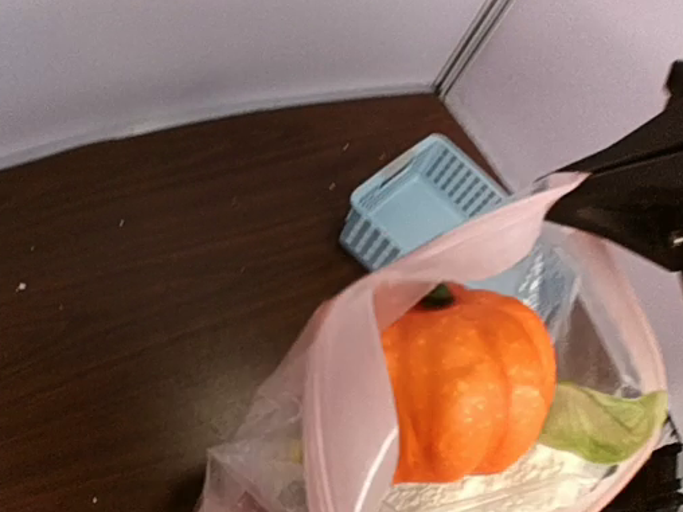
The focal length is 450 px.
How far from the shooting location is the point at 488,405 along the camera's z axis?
0.369ft

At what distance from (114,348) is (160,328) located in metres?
0.054

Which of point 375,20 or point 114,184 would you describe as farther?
point 375,20

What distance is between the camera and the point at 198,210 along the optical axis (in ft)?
1.735

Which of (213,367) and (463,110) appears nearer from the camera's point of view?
(213,367)

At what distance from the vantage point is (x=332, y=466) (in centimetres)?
8.0

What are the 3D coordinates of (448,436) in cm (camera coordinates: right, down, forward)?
(2.8, 4.7, 10.9)

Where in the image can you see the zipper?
(344,405)

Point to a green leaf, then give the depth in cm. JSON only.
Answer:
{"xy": [600, 421], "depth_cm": 14.3}

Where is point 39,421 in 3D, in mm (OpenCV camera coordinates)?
(-293, 158, 351)

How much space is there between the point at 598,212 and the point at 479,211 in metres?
0.491

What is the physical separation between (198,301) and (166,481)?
0.194m

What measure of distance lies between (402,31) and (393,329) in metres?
0.684

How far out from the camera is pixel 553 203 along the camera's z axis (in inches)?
6.09

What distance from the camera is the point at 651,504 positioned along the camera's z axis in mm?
420

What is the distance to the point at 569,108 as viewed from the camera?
0.660 meters

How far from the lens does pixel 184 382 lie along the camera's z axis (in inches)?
16.71

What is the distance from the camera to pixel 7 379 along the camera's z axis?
0.356 meters

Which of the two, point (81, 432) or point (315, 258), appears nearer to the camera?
point (81, 432)
